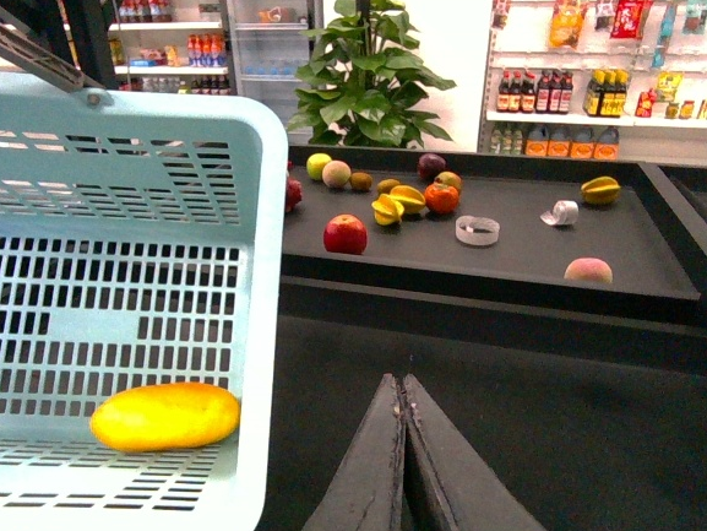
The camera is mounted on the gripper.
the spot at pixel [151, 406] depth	39.0 centimetres
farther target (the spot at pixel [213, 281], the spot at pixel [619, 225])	The spot at pixel [619, 225]
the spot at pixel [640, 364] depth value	71.7 centimetres
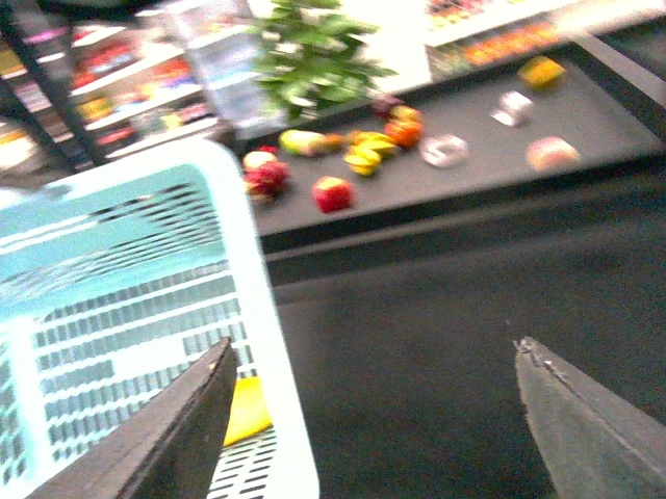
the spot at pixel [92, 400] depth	43.2 centimetres
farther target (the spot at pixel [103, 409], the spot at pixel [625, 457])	The spot at pixel [103, 409]
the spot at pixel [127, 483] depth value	5.8 centimetres
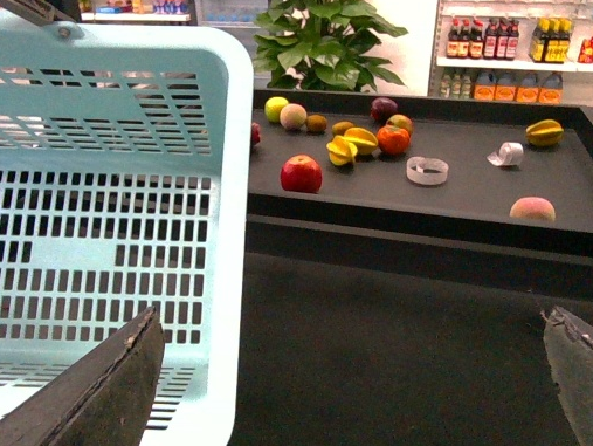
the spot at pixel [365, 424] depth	55.3 centimetres
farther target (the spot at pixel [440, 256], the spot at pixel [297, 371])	The spot at pixel [440, 256]
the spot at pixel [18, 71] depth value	32.4 centimetres
